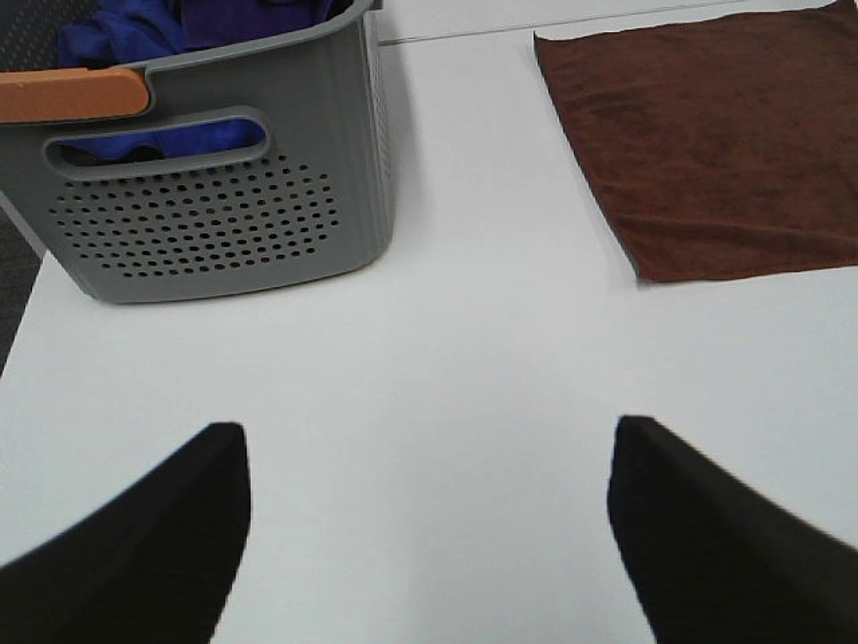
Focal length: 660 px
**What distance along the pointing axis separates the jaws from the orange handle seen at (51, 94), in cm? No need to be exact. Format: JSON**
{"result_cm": 24}

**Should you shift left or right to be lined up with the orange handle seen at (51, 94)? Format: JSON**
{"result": "left"}

